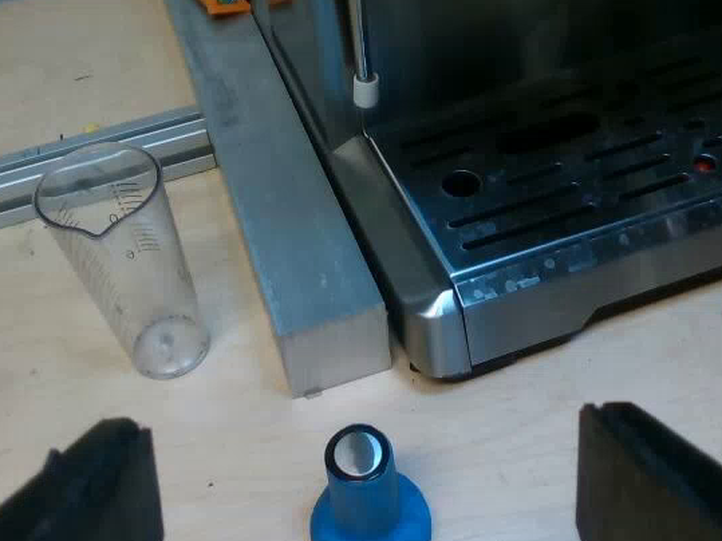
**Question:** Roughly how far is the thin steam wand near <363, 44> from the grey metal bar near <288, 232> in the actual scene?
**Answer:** about 9.6 centimeters

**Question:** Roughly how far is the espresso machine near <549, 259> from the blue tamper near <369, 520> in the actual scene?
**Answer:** about 14.2 centimeters

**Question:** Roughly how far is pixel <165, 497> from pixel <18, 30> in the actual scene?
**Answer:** about 44.2 centimeters

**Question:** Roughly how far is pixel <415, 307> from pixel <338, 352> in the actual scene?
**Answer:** about 4.5 centimeters

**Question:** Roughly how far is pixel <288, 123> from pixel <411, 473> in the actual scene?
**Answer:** about 20.4 centimeters

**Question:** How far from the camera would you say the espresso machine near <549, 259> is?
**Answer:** about 36.6 centimeters

